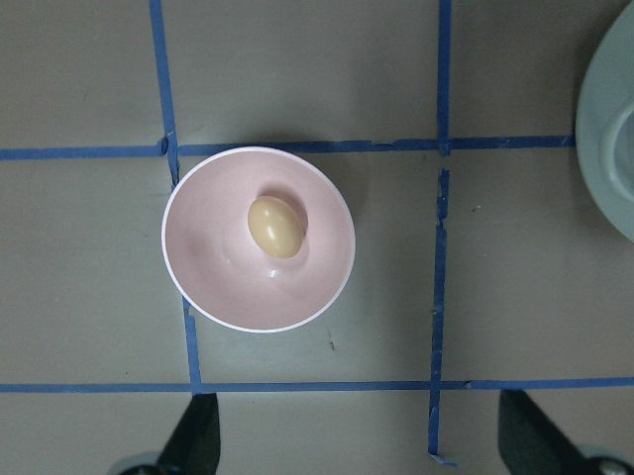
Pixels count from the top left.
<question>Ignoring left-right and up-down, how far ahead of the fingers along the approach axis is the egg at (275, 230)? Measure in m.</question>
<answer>0.232</answer>
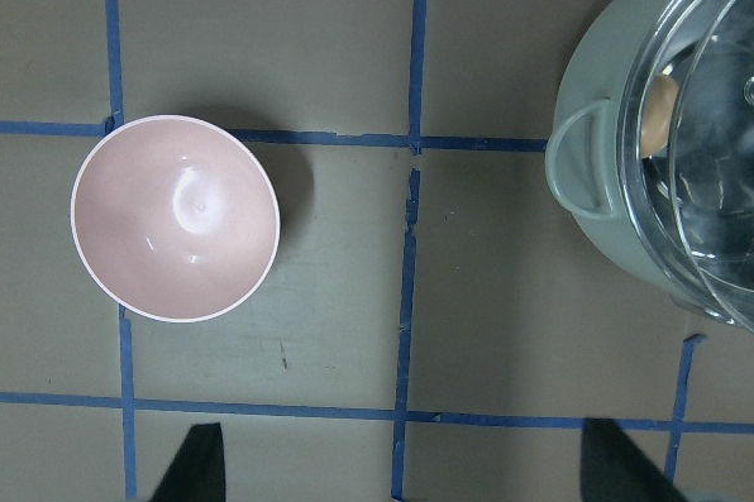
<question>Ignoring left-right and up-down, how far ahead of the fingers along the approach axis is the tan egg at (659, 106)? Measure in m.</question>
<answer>0.240</answer>
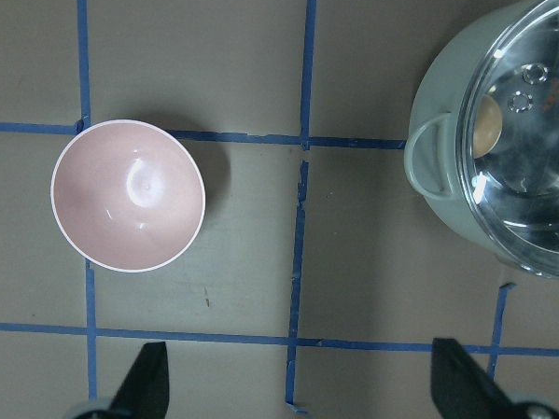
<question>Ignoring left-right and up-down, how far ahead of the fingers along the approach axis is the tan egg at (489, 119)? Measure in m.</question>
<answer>0.246</answer>
